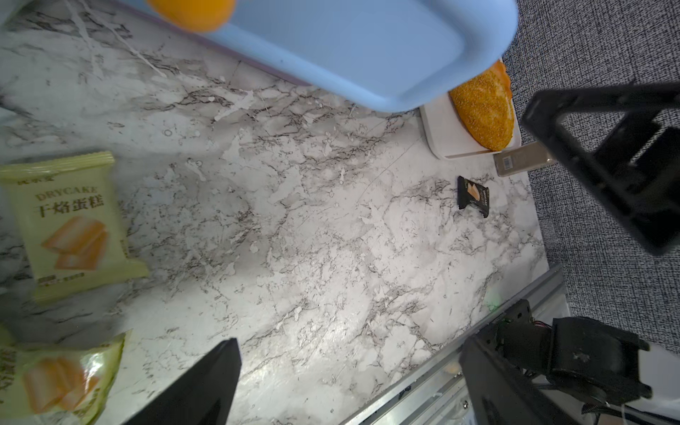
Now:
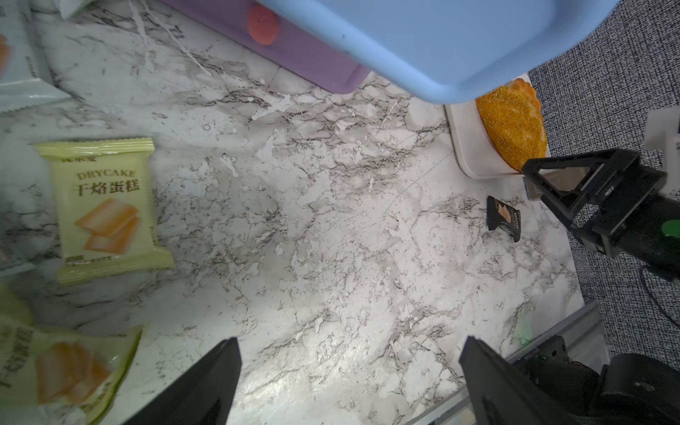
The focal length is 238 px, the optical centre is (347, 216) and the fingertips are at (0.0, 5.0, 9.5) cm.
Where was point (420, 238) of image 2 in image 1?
[392, 223]
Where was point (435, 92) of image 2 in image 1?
[379, 103]
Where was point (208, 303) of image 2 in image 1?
[187, 305]
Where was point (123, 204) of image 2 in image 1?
[88, 221]
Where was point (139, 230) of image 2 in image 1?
[109, 244]
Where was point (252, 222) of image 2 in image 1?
[224, 224]
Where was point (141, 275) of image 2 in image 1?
[118, 285]
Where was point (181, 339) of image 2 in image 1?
[165, 341]
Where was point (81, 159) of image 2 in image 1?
[38, 180]
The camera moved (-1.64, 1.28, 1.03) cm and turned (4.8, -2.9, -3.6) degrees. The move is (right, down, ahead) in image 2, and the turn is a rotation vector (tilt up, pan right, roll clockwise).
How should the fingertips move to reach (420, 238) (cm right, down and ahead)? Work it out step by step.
Same point in image 1: (392, 223)
Lens distortion: small
With the camera's turn undone = (392, 223) rotated by (-4.8, 2.9, 3.6) degrees = (404, 246)
Shift in x = 404 - 420 = -16 px
Pixels from centre = 404 - 347 = 57 px
Depth = (focal length · move right - pixels from centre · move ahead) / shift = (238 · (-1.64) - 57 · 1.03) / (-16) = (-390.32 - 58.71) / (-16) = -449.03 / (-16) = 28.1 cm
Right of the camera ≈ 8.6 cm
Down from the camera ≈ 2.4 cm
Offset = (right, down, depth) - fingertips = (8.6, 2.4, 28.1) - (0.0, 5.0, 9.5) = (8.6, -2.6, 18.6) cm
Between the fingers? no
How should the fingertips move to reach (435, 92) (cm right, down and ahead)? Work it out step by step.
Same point in image 1: (379, 103)
Lens distortion: small
With the camera's turn undone = (379, 103) rotated by (-4.8, 2.9, 3.6) degrees = (396, 128)
Shift in x = 396 - 435 = -39 px
Pixels from centre = 396 - 347 = 49 px
Depth = (focal length · move right - pixels from centre · move ahead) / shift = (238 · (-1.64) - 49 · 1.03) / (-39) = (-390.32 - 50.47) / (-39) = -440.79 / (-39) = 11.3 cm
Right of the camera ≈ 4.2 cm
Down from the camera ≈ -5.5 cm
Offset = (right, down, depth) - fingertips = (4.2, -5.5, 11.3) - (0.0, 5.0, 9.5) = (4.2, -10.5, 1.8) cm
Between the fingers? no
